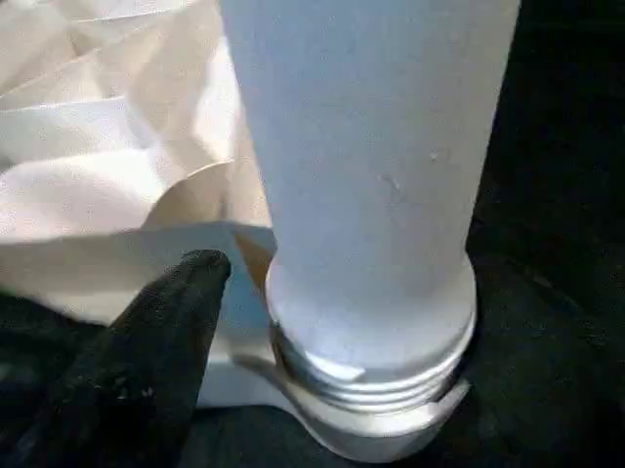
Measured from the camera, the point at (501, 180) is 241 mm away.
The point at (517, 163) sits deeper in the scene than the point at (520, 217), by 34 mm.
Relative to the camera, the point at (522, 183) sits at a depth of 237 mm.
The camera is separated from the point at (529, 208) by 222 mm.
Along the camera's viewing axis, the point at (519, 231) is 211 mm out.
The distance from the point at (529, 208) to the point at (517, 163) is 44 mm.
